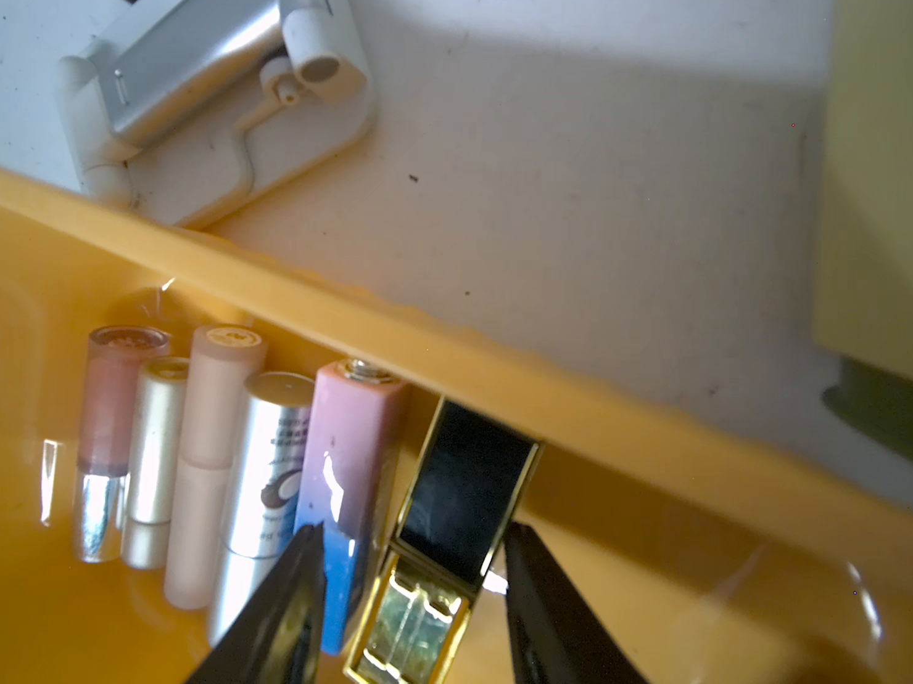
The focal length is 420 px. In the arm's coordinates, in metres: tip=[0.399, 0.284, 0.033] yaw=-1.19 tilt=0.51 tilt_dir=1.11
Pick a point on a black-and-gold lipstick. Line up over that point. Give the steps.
Black-and-gold lipstick: pixel (457, 506)
Going straight down, the gripper lands at: (413, 541)
Error right in the picture ≈ 0.010 m
Error up in the picture ≈ 0.010 m
Picture right, in the arm's axes = (cos(yaw), sin(yaw)) = (cos(-1.19), sin(-1.19)) = (0.372, -0.928)
Picture up, in the arm's axes = (-sin(yaw), cos(yaw)) = (0.928, 0.372)
Move = error right * picture right + error up * picture up = 0.010 * (0.372, -0.928) + 0.010 * (0.928, 0.372) = (0.013, -0.006) m
New position = tip + move = (0.399, 0.284) + (0.013, -0.006) = (0.412, 0.278) m
Length of the move = sqrt(0.013^2 + (-0.006)^2) = 0.014 m
Lined up before the move (within 0.02 m)? 0.014 < 0.02, so yes
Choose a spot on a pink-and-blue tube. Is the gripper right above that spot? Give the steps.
Pink-and-blue tube: pixel (355, 451)
Going straight down, the gripper lands at: (413, 541)
Error right in the picture ≈ -0.015 m
Error up in the picture ≈ 0.018 m
Picture right, in the arm's axes = (cos(yaw), sin(yaw)) = (cos(-1.19), sin(-1.19)) = (0.372, -0.928)
Picture up, in the arm's axes = (-sin(yaw), cos(yaw)) = (0.928, 0.372)
Move = error right * picture right + error up * picture up = -0.015 * (0.372, -0.928) + 0.018 * (0.928, 0.372) = (0.011, 0.021) m
New position = tip + move = (0.399, 0.284) + (0.011, 0.021) = (0.410, 0.305) m
Length of the move = sqrt(0.011^2 + 0.021^2) = 0.024 m
Lined up (within 0.02 m)? 0.024 >= 0.02, so no
